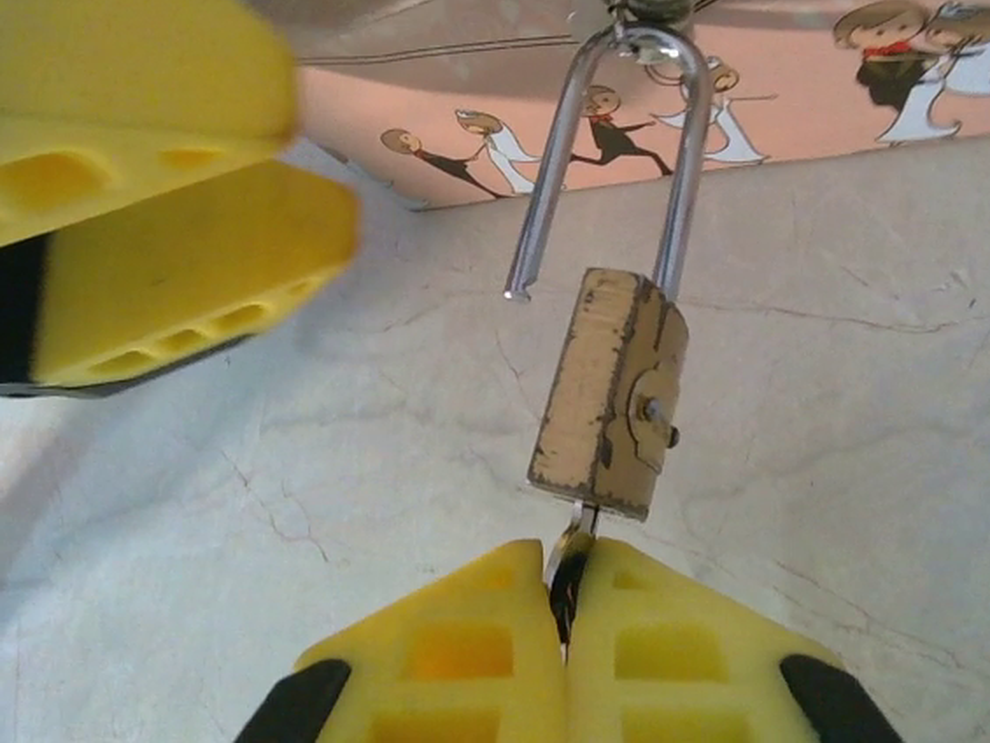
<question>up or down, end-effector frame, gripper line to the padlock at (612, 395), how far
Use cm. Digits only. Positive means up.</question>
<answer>2.8</answer>
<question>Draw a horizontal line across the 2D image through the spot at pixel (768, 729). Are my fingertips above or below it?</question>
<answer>above</answer>
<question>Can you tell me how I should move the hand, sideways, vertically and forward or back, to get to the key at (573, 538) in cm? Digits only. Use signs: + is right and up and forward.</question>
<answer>[0.1, 1.0, -0.2]</answer>
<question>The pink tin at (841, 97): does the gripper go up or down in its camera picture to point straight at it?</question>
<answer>up</answer>
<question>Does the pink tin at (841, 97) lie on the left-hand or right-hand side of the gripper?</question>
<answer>right</answer>
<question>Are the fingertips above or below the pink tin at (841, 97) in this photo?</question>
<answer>below</answer>
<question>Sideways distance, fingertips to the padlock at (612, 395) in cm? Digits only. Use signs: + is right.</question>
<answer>0.6</answer>
